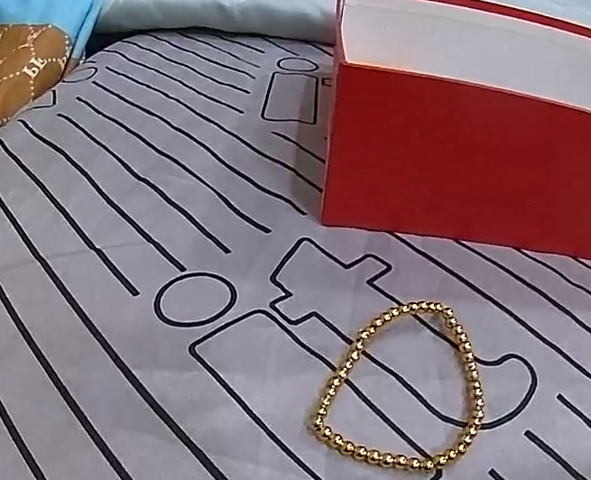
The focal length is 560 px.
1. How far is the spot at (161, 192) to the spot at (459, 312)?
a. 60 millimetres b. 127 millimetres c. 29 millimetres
b.
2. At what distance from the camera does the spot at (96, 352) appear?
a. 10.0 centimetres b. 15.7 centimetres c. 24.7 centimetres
b.
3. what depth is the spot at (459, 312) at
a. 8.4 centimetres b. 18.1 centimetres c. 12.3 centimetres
b.
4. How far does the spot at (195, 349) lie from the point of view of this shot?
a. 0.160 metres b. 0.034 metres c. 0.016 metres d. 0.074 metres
a.
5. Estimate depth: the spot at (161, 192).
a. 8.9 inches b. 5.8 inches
a.
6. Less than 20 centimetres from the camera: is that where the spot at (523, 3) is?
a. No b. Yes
a.
